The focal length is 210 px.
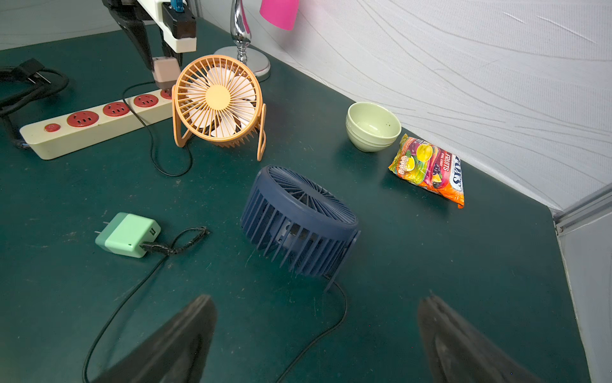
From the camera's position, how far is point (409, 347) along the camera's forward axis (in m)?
0.27

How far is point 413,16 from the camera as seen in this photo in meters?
0.46

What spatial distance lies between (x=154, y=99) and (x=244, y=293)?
0.37 meters

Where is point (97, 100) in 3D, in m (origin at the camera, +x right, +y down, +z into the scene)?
(-0.413, -0.157, 0.414)

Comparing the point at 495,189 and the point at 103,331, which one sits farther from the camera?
the point at 495,189

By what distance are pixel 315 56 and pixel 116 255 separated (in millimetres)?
606

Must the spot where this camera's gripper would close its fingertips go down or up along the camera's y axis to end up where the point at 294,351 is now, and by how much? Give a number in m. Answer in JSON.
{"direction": "down", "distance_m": 0.122}

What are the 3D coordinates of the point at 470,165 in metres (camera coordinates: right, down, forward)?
(0.404, -0.053, 0.545)

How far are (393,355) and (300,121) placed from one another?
435mm

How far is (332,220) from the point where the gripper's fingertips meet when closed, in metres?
0.12

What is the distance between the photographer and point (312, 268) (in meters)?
0.24

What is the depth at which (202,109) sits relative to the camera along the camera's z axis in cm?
34.7

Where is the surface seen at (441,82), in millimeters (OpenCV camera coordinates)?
(302, -227, 498)

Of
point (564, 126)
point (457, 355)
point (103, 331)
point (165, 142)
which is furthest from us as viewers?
point (564, 126)

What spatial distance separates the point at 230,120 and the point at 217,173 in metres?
0.09

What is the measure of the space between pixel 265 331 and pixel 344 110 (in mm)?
500

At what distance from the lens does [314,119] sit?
52.4 centimetres

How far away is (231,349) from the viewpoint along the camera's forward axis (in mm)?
233

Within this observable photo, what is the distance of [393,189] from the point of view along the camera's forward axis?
1.423 ft

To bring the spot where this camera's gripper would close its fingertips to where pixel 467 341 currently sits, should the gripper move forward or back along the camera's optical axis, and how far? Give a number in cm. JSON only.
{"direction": "back", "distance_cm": 2.8}

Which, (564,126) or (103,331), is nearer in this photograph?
(103,331)

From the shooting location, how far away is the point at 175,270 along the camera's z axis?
0.27 metres

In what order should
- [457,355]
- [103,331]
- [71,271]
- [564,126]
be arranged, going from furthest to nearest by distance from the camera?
[564,126] > [71,271] > [103,331] > [457,355]

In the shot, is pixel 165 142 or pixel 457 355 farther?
pixel 165 142

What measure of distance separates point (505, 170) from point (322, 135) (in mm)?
455

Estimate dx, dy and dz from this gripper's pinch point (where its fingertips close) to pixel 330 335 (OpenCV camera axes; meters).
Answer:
(0.019, 0.116, 0.166)

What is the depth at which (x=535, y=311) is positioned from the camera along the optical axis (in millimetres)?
336
